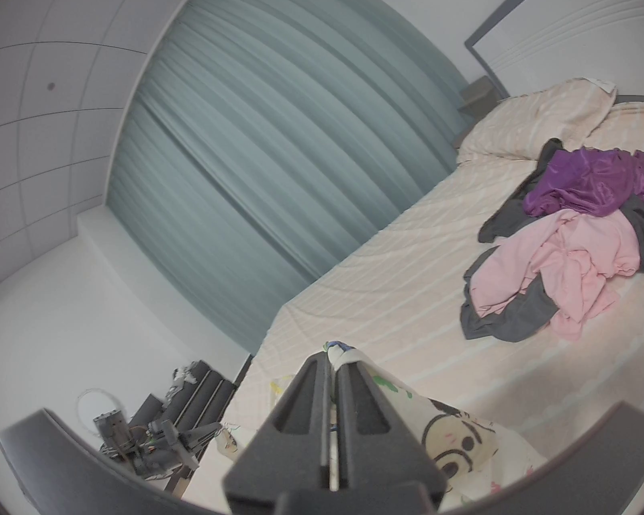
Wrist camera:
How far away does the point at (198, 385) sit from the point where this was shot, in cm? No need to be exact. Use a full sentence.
The distance from the camera to the point at (198, 385) is 182 centimeters.
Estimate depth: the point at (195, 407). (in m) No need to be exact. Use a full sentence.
Looking through the camera, the point at (195, 407) is about 1.65 meters away.
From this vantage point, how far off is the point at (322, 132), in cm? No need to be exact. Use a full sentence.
The distance between the lens and the point at (322, 132) is 120 centimeters.
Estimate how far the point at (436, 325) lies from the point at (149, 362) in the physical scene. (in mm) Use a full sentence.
The point at (149, 362) and the point at (436, 325) sit about 2851 millimeters from each other.
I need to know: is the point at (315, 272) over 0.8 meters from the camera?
yes
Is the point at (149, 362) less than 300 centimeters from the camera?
yes
